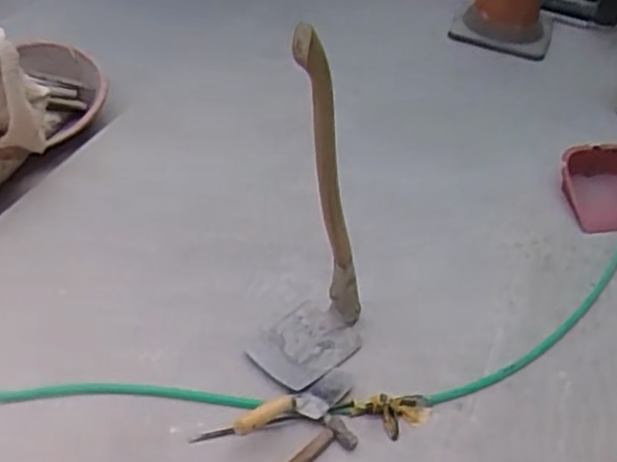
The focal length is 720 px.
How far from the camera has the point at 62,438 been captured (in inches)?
52.57

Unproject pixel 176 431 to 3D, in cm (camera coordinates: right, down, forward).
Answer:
(-25.0, 38.1, 137.3)

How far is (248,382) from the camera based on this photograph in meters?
1.471

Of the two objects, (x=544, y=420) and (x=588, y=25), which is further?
(x=588, y=25)

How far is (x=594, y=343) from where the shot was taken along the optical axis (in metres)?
1.666

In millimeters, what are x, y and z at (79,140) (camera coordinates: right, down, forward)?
(-601, -238, 1902)

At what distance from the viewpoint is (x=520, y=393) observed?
1510 mm

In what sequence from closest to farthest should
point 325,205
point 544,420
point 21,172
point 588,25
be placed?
point 325,205, point 544,420, point 21,172, point 588,25

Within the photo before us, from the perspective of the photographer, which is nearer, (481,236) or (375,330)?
(375,330)

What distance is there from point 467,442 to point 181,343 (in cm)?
62.2

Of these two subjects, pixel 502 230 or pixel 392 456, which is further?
pixel 502 230

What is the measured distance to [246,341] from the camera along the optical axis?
61.18 inches

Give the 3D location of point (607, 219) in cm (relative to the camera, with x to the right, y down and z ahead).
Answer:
(79.3, -3.2, 190.4)

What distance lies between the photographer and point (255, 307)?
165.5 centimetres

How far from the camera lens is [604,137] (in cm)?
214.8

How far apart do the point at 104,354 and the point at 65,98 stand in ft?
2.993

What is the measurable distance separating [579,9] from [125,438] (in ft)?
7.316

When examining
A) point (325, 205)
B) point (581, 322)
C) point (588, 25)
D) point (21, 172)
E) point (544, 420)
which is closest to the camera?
point (325, 205)

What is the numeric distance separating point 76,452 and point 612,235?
1.392 metres

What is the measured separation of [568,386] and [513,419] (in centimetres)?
18.1

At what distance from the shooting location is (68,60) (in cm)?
212.7

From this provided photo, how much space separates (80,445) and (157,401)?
16.3 centimetres

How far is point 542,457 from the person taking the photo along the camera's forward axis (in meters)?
1.404
